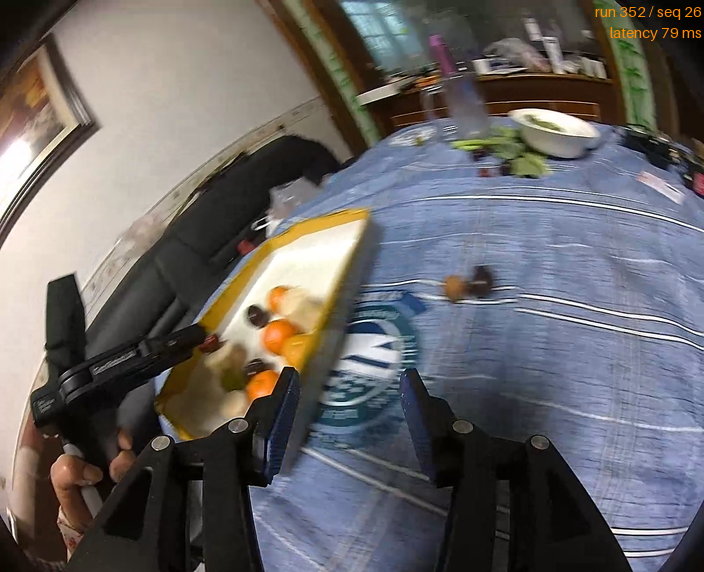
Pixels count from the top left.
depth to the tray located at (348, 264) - 9.6 inches
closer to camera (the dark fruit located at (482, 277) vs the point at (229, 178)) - the dark fruit located at (482, 277)
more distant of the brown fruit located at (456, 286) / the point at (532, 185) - the point at (532, 185)
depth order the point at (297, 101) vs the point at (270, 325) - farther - the point at (297, 101)
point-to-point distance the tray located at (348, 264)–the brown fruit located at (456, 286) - 3.8 inches
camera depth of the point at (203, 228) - 38.3 inches
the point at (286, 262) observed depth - 15.4 inches
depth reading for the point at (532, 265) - 7.8 inches
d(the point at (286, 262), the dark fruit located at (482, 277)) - 11.1 inches
